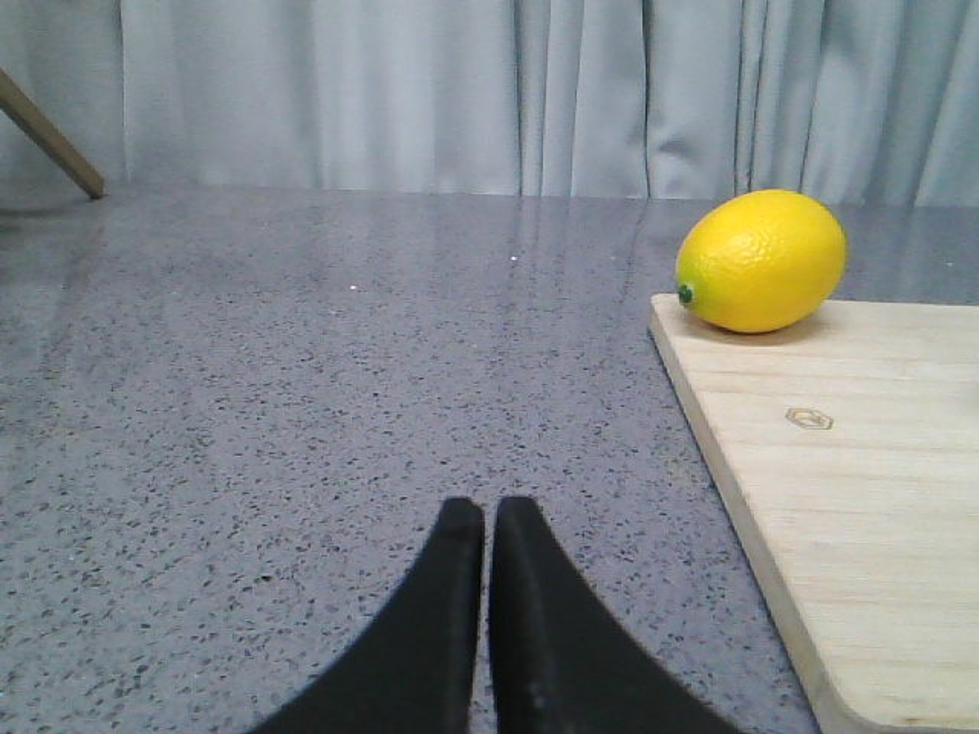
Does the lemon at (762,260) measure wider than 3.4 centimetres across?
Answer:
Yep
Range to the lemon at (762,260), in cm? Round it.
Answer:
Estimated at 34 centimetres.
